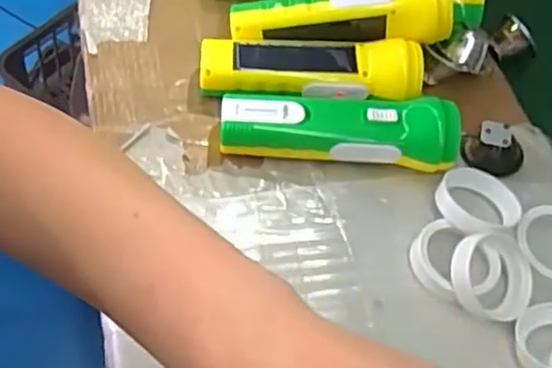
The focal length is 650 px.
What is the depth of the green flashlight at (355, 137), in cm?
46.7
